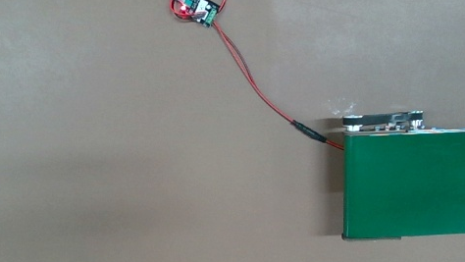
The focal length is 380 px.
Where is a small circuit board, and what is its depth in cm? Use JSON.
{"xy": [198, 4], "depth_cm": 54.6}
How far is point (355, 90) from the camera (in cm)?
57.5
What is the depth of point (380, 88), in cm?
57.4
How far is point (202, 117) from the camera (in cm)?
58.4
